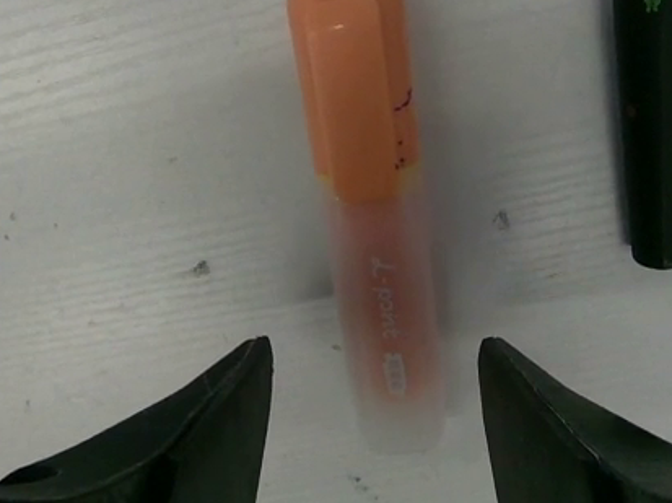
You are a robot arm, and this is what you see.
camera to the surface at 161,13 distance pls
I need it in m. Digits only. 0.141
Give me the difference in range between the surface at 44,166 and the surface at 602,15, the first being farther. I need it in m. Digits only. 0.026
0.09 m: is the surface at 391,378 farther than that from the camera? Yes
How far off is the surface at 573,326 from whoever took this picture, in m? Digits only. 0.164
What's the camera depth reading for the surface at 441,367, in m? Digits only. 0.169
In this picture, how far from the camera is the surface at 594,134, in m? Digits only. 0.143
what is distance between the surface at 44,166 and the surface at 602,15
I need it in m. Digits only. 0.134
